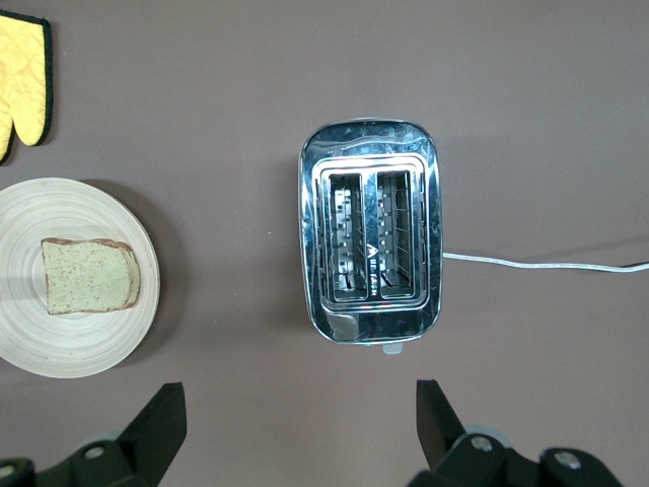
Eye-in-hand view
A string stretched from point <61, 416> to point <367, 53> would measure 0.76 m.
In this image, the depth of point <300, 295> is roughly 0.62 m.
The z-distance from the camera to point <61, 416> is 0.64 m.
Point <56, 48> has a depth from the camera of 0.58 m.
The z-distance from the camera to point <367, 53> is 0.58 m.
